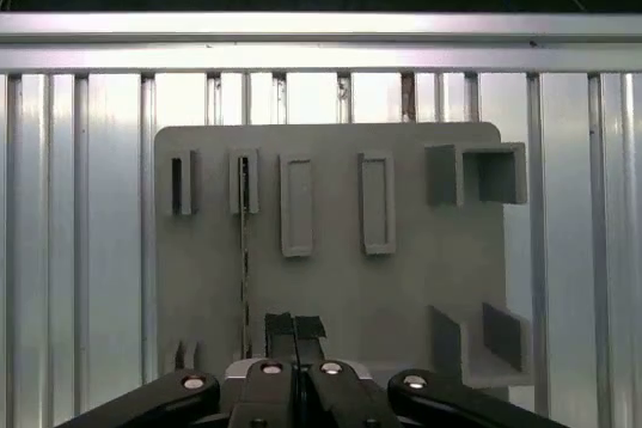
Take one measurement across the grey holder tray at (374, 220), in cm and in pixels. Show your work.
True size ≈ 20.6 cm
Opposite edges: (158, 259), (503, 254)
Size in the image = √((503 - 158)² + (259 - 254)²) = 345 px
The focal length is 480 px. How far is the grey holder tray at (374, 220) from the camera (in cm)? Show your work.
Distance = focal length · true size / size in the image = 480 · 20.6 / 345 = 28.7 cm
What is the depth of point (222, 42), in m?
0.293
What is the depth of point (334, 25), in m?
0.290
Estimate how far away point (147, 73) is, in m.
0.289
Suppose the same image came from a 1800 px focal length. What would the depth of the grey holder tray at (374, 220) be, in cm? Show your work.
Distance = focal length · true size / size in the image = 1800 · 20.6 / 345 = 107.5 cm
